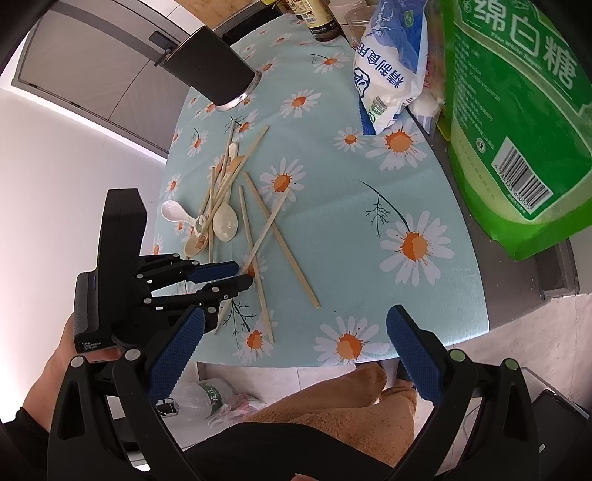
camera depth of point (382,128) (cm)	19.8
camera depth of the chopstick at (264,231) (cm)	24.2
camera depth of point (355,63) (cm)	18.3
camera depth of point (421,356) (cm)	7.0
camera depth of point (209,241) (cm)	27.6
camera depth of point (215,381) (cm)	124.8
